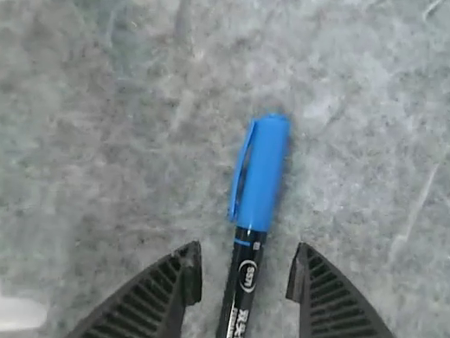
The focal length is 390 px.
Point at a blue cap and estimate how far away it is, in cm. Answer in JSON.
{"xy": [264, 149], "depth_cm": 13.4}
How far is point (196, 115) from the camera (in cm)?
14.6
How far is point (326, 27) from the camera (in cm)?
14.8
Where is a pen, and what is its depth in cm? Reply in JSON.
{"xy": [258, 171], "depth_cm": 13.4}
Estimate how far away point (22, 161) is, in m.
0.146
